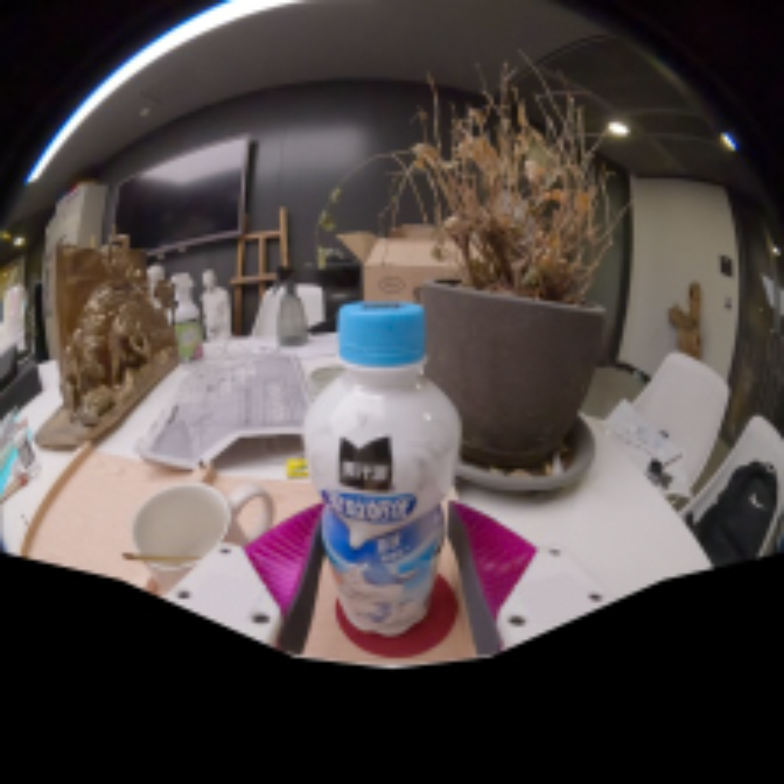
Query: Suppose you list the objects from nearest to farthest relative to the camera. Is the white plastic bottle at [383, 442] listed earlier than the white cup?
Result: Yes.
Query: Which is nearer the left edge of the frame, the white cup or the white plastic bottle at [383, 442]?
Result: The white cup.
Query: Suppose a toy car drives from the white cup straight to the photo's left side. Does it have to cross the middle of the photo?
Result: No.
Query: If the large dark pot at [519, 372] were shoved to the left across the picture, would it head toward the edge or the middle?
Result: The middle.
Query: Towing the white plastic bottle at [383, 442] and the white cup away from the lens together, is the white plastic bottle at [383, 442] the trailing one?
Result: Yes.
